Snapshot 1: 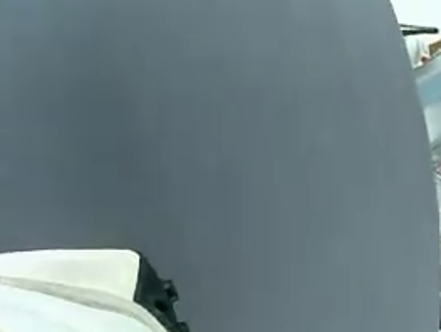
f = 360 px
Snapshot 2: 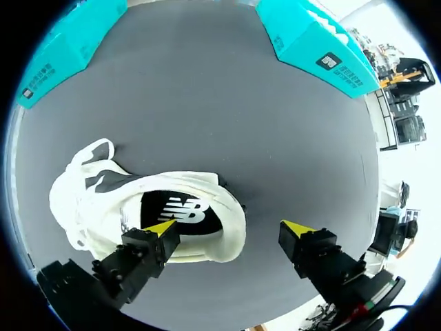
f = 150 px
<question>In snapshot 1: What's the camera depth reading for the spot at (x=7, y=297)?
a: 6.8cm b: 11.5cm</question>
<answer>a</answer>
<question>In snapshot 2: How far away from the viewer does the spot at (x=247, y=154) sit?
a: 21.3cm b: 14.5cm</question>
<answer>a</answer>
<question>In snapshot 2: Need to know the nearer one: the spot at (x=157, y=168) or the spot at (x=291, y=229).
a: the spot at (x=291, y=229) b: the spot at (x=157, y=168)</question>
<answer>a</answer>
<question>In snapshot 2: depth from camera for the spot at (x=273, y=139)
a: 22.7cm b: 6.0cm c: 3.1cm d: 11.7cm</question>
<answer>a</answer>
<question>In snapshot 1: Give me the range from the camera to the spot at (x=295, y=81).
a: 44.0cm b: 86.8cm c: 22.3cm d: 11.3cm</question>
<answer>a</answer>
